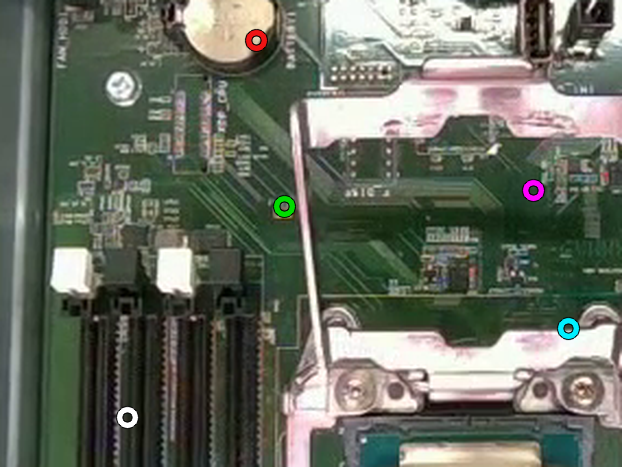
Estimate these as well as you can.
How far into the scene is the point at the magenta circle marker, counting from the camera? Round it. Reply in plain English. Maybe 18 centimeters.
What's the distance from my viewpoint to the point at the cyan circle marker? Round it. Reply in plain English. Somewhere near 18 centimeters.
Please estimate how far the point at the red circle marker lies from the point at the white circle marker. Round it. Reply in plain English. 8 centimeters
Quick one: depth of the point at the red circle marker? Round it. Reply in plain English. 19 centimeters, roughly.
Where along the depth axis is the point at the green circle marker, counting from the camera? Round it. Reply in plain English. The camera is 19 centimeters from the point at the green circle marker.
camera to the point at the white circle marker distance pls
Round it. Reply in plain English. About 19 centimeters from the camera.
